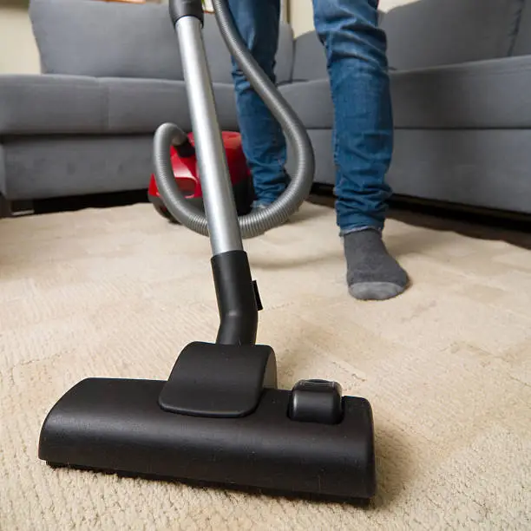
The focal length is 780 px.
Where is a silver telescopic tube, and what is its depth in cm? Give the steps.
Position in the image: (208, 140)
Endpoints: (186, 16), (227, 251)
Size in the image = sqrt((227 - 186)^2 + (251 - 16)^2) = 239 px
Physical size: about 31.2 cm
Distance from the camera = focal length * physical size / size in the image = 780 * 31.2 / 239 = 101.8 cm
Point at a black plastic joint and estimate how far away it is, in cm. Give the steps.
Position in the image: (235, 298)
Endpoints: (230, 251), (240, 344)
Size in the image = sqrt((240 - 230)^2 + (344 - 251)^2) = 94 px
Physical size: about 11.2 cm
Distance from the camera = focal length * physical size / size in the image = 780 * 11.2 / 94 = 92.9 cm
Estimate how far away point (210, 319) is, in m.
1.137
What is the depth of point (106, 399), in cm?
83.3
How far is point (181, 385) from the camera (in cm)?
83.0
